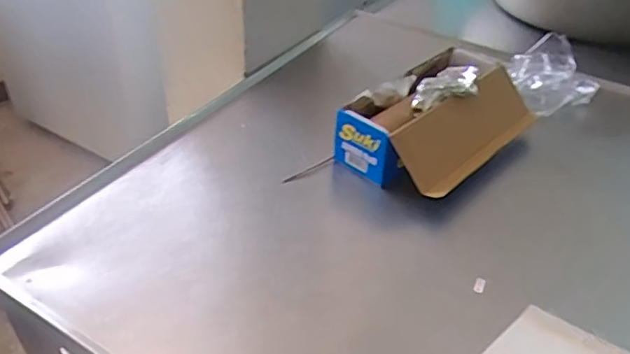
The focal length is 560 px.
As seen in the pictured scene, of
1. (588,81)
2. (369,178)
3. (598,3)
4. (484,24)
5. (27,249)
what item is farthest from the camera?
(484,24)

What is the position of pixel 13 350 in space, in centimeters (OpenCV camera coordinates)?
(-78.2, 45.2, 145.1)

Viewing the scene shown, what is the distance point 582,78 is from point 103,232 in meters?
1.02

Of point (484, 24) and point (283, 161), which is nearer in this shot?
point (283, 161)

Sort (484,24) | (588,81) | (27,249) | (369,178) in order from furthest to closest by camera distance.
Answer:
(484,24) > (588,81) > (369,178) > (27,249)

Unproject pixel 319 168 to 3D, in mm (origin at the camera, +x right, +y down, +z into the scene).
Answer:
(8, -15, 959)

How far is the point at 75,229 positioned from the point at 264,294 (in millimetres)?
289

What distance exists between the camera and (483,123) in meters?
0.96

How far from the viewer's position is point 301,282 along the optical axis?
30.35 inches

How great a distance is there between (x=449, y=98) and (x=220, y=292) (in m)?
0.51

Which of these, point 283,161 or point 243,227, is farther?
point 283,161

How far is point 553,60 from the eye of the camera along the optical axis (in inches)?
49.71

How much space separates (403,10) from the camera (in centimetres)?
155.4

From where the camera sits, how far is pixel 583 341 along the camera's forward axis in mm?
697

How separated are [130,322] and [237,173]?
1.009 ft

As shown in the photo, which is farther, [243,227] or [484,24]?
[484,24]

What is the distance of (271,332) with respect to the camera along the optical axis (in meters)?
0.70

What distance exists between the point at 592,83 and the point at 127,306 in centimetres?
105.7

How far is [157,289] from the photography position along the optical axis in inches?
29.43

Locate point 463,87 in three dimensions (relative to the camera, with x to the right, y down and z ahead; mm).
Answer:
(262, -157, 983)

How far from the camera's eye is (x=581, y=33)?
1.49 metres

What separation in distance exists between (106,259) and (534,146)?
2.693 feet

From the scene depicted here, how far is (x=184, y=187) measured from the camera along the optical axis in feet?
2.91
